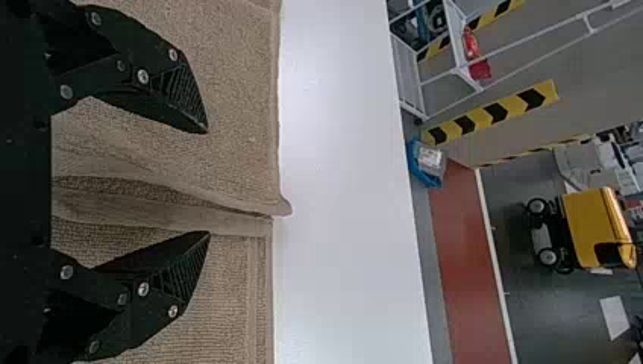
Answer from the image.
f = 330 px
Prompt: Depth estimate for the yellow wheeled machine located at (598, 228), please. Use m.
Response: 3.041 metres

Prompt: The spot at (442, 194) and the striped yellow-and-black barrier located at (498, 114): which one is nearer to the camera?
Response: the striped yellow-and-black barrier located at (498, 114)

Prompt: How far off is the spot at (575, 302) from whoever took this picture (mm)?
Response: 3948 millimetres

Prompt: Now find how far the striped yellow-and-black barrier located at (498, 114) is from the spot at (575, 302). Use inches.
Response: 133.8 inches

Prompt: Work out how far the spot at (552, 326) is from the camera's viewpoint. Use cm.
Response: 318.1 centimetres

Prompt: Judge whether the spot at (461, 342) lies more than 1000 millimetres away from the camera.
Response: yes

